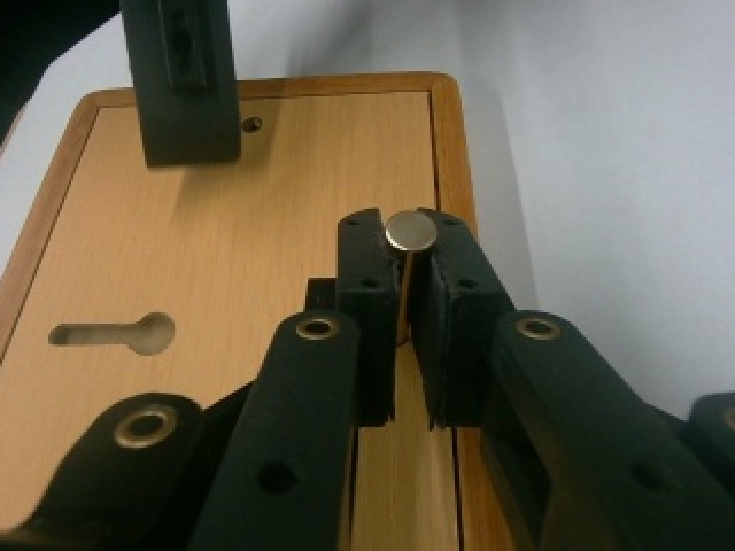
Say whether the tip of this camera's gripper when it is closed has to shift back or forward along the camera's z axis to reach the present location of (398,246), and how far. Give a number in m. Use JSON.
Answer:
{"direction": "back", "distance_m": 0.018}

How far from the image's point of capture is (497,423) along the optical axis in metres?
0.077

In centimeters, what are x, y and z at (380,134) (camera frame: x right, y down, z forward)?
(0.4, -4.1, 14.6)

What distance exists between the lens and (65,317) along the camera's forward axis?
11.6 cm

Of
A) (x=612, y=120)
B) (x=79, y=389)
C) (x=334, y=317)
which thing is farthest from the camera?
(x=612, y=120)

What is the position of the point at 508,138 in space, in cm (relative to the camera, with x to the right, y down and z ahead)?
(4.4, -4.3, 15.5)

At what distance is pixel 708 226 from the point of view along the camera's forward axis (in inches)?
4.47

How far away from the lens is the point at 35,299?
0.116 meters

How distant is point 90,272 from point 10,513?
0.055 metres

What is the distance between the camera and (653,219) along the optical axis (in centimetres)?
12.1

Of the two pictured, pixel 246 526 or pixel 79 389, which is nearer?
pixel 246 526

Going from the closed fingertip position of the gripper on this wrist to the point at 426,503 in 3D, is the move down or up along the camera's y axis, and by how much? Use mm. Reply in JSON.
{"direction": "down", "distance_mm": 47}

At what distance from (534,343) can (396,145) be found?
8.8cm

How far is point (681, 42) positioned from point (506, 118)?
0.165ft

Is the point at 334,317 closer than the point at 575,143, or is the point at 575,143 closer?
the point at 334,317

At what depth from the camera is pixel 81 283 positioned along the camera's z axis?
0.121 meters

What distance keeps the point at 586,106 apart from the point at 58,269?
0.150 m

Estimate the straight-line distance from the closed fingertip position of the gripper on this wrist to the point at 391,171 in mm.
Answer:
39

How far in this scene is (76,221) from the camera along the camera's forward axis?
13.4 cm

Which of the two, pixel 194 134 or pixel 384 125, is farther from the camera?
pixel 384 125

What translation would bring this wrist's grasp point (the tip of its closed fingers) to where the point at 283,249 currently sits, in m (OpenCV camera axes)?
(-0.025, -0.002, 0.014)

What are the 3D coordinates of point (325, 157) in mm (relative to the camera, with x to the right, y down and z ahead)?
(-12, -34, 142)

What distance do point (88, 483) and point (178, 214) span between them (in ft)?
0.315

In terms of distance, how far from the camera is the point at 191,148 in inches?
4.87

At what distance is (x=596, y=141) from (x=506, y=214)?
0.031 meters

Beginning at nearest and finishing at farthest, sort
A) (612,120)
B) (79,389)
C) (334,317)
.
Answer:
(334,317), (79,389), (612,120)

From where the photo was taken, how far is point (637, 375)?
108 millimetres
